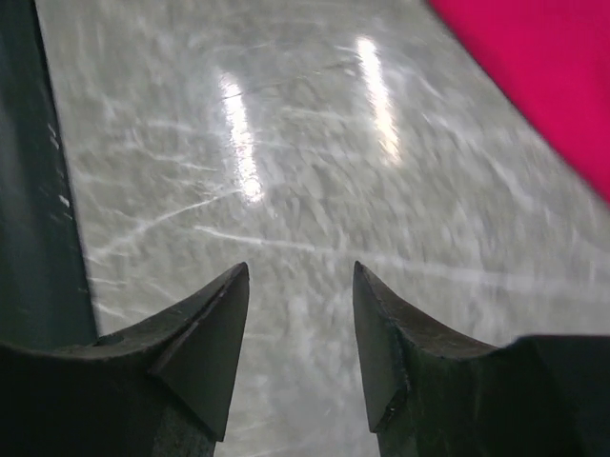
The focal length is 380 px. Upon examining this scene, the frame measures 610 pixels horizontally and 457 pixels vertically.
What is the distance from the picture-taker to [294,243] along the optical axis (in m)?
0.295

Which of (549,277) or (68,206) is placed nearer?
(549,277)

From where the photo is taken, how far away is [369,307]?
105mm

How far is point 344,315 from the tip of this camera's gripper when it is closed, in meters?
0.152

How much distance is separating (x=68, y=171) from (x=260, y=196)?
0.176m

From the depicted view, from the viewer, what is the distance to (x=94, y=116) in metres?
0.321

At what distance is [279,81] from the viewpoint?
0.298 meters

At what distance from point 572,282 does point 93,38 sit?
1.418 feet

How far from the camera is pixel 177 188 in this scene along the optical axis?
0.309 metres

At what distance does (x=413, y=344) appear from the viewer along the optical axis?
7.3 cm

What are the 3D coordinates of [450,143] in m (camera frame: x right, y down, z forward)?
(0.103, -0.062, 0.280)

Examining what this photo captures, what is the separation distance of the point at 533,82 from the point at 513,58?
2.3cm

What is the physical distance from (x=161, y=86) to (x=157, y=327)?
283mm

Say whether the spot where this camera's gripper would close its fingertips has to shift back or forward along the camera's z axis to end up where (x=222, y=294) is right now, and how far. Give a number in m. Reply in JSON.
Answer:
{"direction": "back", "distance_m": 0.040}

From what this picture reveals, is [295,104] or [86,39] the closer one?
[295,104]

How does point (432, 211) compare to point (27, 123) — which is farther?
point (27, 123)

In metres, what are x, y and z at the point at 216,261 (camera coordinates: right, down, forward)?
(-0.077, 0.028, 0.304)

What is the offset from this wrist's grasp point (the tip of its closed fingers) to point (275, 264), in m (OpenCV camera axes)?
(-0.024, 0.011, 0.148)

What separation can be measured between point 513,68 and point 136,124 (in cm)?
29.9

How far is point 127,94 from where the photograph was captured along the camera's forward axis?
317mm

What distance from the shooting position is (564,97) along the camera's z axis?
0.262m

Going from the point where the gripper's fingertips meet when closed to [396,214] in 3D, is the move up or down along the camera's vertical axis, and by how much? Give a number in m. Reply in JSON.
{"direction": "up", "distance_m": 0.027}

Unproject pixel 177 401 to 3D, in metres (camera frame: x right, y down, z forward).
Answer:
(-0.027, 0.035, 0.074)

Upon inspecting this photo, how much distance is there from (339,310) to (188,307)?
0.668ft

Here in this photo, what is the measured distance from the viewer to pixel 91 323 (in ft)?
1.041
